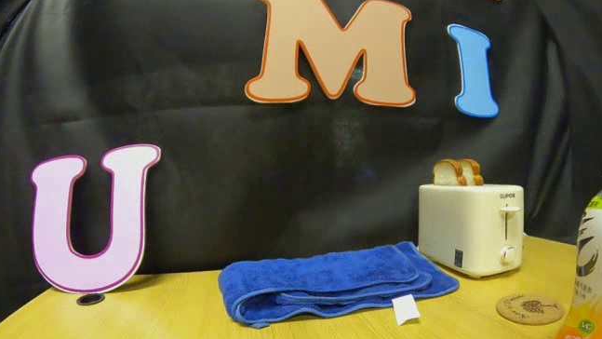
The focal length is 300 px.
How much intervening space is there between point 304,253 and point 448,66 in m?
0.62

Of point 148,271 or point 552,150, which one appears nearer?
point 148,271

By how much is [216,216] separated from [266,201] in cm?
10.7

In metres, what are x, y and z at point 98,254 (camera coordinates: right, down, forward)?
(-0.391, 0.153, 0.448)

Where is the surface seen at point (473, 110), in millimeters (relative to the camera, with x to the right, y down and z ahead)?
(429, -192, 667)

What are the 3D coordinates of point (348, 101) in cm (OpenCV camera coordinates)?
(9.2, -16.1, 59.3)

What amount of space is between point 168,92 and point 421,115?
1.782ft

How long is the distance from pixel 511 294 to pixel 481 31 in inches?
31.63

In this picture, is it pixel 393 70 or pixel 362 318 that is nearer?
pixel 362 318

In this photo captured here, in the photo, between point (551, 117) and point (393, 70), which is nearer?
point (393, 70)

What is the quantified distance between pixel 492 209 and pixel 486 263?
10.5cm

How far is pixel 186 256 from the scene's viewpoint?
1.859ft

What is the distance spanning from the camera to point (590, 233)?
0.393ft

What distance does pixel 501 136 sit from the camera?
682 millimetres

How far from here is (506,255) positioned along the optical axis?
15.23 inches

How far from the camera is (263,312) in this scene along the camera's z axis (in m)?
0.34

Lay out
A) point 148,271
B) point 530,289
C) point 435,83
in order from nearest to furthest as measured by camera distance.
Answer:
point 530,289 < point 148,271 < point 435,83

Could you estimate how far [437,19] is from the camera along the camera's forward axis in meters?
0.64

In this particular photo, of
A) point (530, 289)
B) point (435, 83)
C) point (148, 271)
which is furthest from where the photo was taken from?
point (435, 83)

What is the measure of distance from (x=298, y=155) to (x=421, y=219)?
309 millimetres

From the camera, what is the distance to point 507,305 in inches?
10.95

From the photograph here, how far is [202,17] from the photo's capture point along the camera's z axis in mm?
526

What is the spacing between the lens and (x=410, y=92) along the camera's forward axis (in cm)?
62.5
